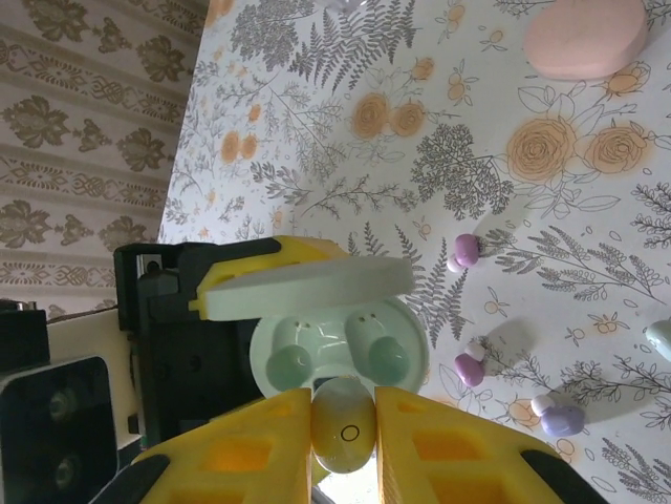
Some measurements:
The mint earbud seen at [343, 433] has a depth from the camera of 8.5 cm.
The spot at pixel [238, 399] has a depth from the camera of 17.1 cm.
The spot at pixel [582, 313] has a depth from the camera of 23.0 cm.
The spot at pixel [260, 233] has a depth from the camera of 44.1 cm.
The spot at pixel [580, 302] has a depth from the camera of 23.2 cm.
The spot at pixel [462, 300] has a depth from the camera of 28.0 cm.
